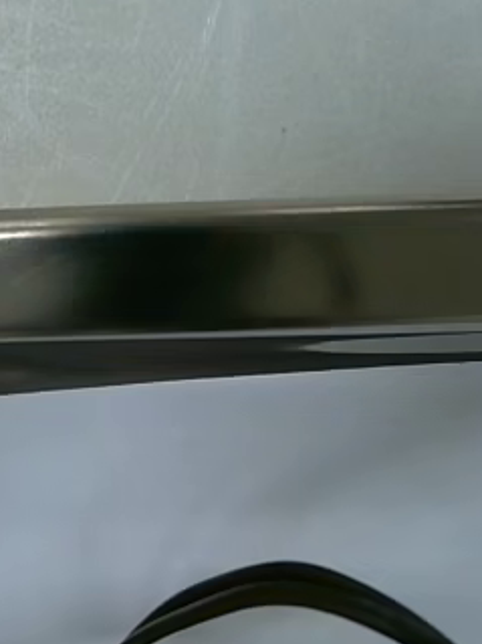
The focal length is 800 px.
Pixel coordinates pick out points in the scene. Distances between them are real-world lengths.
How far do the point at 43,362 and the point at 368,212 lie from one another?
0.046 metres

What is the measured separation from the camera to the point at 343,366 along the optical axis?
0.108 metres

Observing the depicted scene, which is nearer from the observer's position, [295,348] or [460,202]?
[460,202]

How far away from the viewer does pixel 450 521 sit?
0.118 m

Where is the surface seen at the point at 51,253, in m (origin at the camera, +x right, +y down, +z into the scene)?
(-0.017, -0.006, 0.070)

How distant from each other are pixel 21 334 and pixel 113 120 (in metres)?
0.037

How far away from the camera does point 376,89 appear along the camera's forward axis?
10.2 centimetres

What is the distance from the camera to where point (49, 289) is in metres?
0.071

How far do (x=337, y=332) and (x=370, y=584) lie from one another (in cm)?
5.6

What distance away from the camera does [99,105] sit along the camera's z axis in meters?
0.097

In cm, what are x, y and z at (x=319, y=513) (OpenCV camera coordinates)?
(1.1, 2.8, 11.3)

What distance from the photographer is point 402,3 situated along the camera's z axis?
101 millimetres

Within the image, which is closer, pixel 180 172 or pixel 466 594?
pixel 180 172

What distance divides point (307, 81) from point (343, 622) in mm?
77

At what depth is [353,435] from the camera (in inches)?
4.39

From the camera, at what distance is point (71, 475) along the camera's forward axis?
0.105 m

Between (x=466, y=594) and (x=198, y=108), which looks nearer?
(x=198, y=108)
